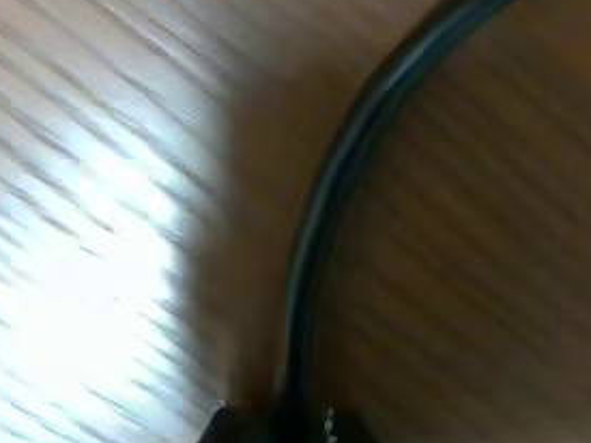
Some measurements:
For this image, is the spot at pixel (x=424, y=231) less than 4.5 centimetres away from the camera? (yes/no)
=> No.
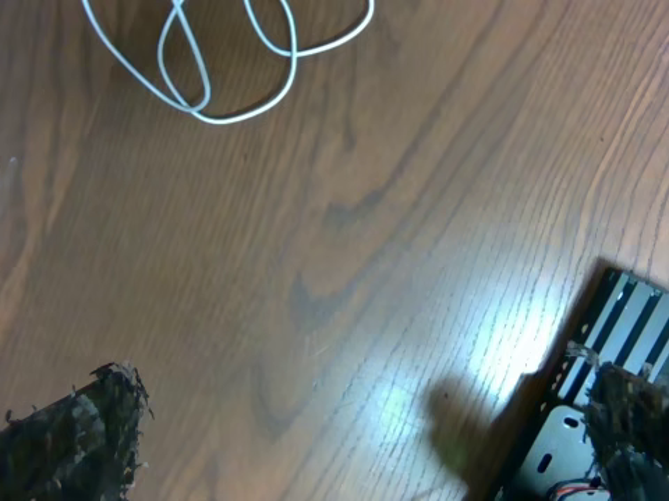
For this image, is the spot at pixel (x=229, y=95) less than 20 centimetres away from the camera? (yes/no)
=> No.
